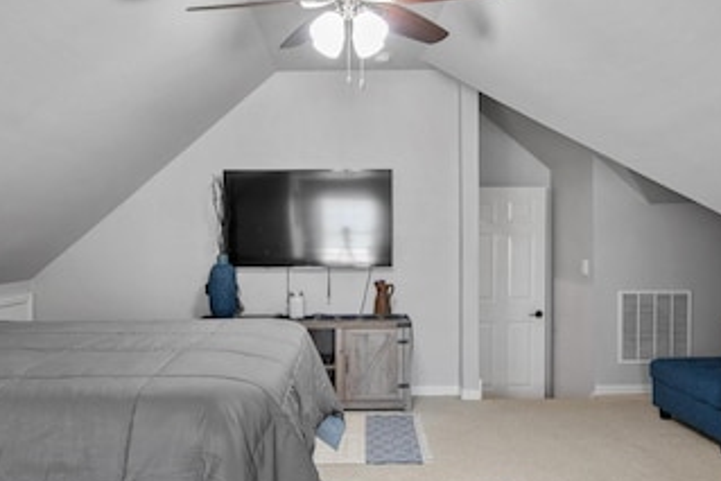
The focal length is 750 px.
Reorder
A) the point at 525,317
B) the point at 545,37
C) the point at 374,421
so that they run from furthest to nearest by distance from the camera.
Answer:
1. the point at 525,317
2. the point at 374,421
3. the point at 545,37

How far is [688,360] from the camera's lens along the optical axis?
17.3 feet

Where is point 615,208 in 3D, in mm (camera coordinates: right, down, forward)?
(2061, -252, 6110)

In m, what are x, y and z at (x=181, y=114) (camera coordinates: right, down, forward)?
(-1.22, -0.86, 5.14)

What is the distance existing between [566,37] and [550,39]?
16cm

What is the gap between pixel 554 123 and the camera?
196 inches

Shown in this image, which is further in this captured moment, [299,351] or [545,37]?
[545,37]

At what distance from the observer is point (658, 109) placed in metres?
3.74

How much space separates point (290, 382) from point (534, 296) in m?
3.96

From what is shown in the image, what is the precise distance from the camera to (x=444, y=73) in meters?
5.85

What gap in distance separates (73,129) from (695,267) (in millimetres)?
4775

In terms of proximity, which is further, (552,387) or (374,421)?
(552,387)

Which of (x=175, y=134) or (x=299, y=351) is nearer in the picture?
(x=299, y=351)

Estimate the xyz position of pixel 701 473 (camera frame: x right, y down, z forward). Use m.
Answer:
(1.87, 1.28, 4.13)

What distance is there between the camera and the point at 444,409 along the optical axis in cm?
550

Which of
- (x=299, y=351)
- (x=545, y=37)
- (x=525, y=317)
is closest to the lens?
(x=299, y=351)

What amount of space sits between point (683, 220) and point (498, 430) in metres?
2.49

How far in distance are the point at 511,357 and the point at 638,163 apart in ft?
7.42

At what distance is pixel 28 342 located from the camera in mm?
3086

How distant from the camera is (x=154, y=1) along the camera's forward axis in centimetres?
355

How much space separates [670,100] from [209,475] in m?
2.75

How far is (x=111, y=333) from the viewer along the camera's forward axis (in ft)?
10.9

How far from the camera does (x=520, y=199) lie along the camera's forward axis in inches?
244
